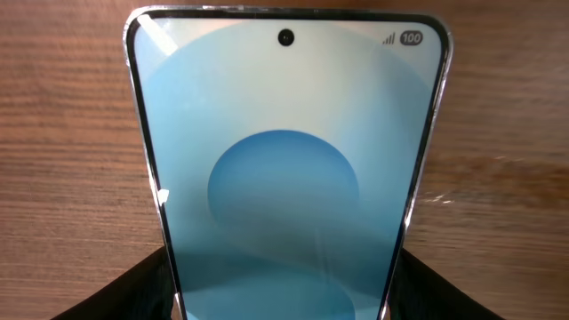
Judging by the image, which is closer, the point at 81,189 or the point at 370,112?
the point at 370,112

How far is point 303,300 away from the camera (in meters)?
0.091

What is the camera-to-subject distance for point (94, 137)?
9.1 centimetres

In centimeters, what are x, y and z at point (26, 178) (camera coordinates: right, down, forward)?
(-9.0, 0.6, 9.9)

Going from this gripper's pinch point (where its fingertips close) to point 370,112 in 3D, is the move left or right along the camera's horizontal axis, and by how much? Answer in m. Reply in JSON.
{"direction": "right", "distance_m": 0.021}

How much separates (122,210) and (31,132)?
0.122ft

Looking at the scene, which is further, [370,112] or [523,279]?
[523,279]

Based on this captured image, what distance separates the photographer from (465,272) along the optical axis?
112mm

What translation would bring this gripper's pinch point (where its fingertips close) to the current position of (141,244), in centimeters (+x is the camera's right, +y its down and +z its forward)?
(-5.4, -0.1, 1.6)

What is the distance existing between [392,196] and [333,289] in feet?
0.115

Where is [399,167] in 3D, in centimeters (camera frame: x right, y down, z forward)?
(3.0, 0.2, 7.5)

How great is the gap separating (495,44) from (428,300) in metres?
0.068

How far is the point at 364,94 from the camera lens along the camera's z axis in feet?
0.219

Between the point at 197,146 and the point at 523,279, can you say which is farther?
the point at 523,279

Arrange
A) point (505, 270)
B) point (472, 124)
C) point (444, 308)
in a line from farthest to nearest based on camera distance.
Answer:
1. point (505, 270)
2. point (472, 124)
3. point (444, 308)

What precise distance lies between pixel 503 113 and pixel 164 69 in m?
0.093

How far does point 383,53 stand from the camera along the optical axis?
6.3cm

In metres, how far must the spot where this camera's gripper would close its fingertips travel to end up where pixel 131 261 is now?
0.064

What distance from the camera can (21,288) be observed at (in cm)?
12.4

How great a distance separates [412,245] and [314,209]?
0.169ft

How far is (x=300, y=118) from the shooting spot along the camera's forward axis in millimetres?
69

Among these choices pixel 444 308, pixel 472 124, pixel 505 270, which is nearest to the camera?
pixel 444 308

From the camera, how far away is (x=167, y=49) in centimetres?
6.3

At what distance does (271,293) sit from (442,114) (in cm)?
7.5

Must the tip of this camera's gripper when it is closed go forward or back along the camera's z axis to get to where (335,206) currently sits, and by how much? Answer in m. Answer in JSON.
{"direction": "back", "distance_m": 0.017}

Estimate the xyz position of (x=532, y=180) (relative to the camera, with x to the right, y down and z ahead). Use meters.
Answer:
(0.081, 0.006, 0.093)

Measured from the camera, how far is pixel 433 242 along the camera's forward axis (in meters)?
0.106
